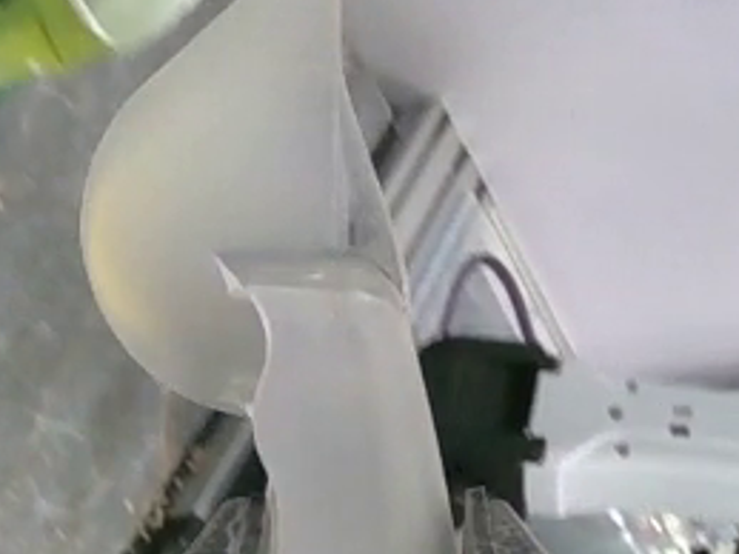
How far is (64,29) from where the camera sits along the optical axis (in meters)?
0.310

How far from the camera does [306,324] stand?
15.9cm

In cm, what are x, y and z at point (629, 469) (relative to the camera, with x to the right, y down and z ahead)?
(11.6, 8.7, 54.7)

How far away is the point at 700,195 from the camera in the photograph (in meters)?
0.843

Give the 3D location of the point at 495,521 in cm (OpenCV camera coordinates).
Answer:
(1.4, 2.6, 13.2)

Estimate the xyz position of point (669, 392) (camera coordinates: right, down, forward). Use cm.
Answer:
(13.8, 5.4, 56.4)

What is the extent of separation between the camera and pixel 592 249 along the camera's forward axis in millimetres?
905

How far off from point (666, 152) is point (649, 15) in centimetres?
10.1

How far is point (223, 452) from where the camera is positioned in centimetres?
62.2

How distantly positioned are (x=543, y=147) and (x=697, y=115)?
11.0 cm

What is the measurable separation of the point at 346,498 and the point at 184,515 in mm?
464

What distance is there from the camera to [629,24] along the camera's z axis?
2.558 ft

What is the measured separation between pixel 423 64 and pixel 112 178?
27.08 inches

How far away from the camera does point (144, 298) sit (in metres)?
0.177

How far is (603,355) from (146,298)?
820mm

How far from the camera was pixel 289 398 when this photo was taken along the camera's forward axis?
0.497ft

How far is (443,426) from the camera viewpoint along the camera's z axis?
55.9 cm
